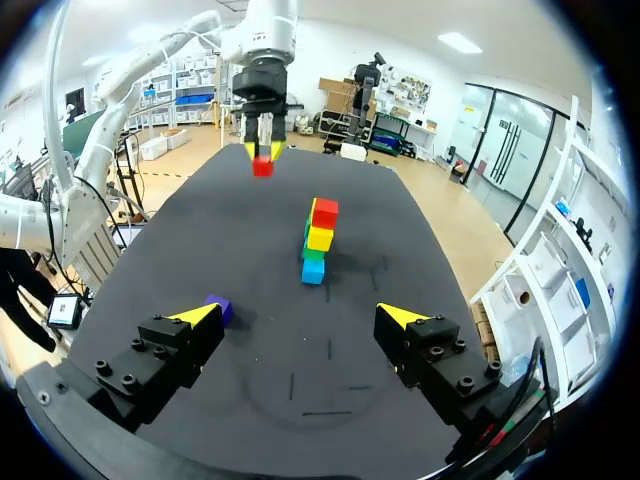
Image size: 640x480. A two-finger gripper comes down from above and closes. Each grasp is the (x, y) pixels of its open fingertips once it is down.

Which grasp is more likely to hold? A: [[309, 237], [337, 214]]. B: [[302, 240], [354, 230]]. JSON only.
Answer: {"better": "A", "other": "slips"}

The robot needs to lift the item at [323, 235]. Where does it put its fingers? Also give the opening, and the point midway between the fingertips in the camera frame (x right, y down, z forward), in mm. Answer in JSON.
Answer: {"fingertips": [[303, 222], [340, 228]], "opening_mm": 53, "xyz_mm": [22, -10, 295]}

